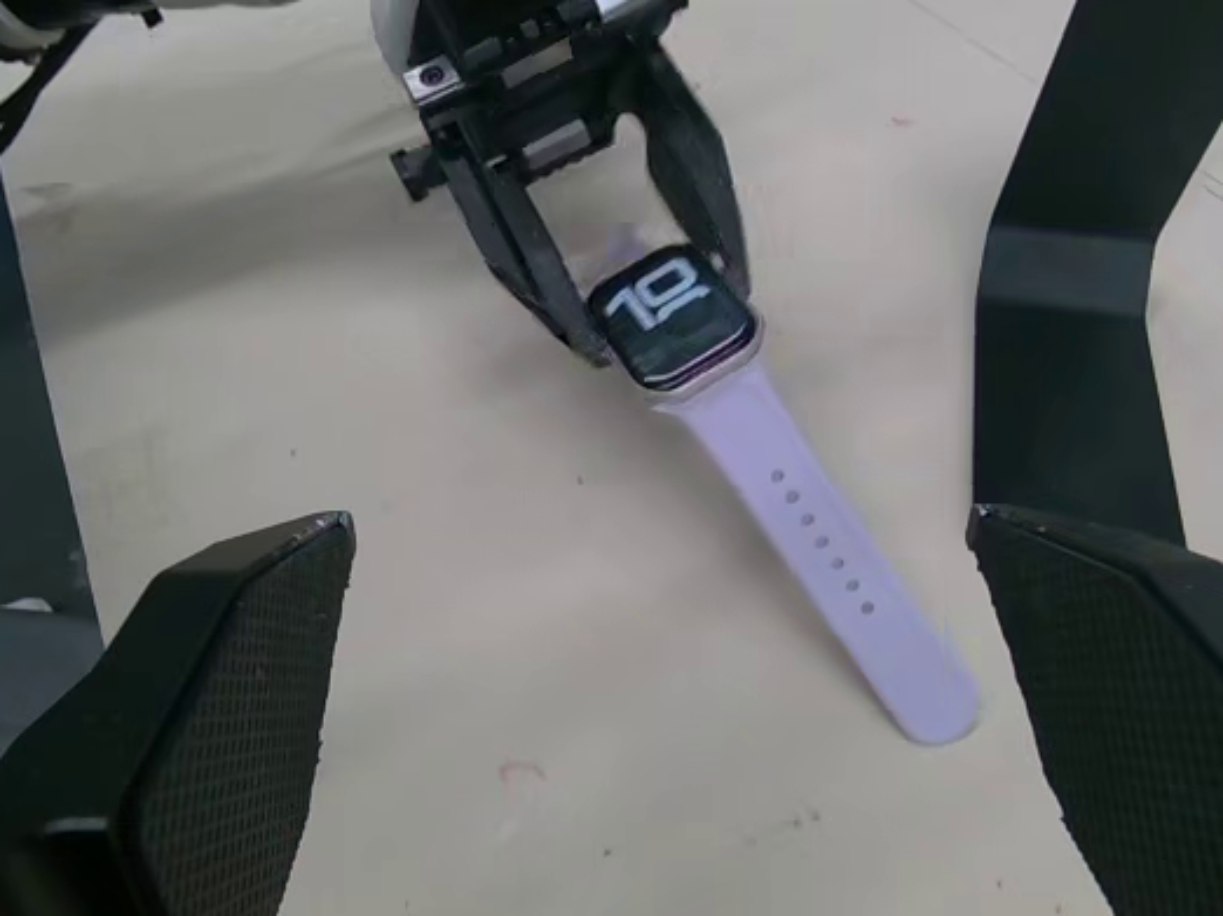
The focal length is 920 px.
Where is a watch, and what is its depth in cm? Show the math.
Position in the image: (680, 331)
Edge pixels: (631, 265), (976, 714)
Span in the image = sqrt((976 - 631)^2 + (714 - 265)^2) = 566 px
Physical span: about 13.8 cm
Distance = focal length * physical span / span in the image = 920 * 13.8 / 566 = 22.4 cm
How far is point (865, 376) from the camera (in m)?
0.288
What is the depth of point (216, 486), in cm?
27.9
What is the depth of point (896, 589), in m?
0.232
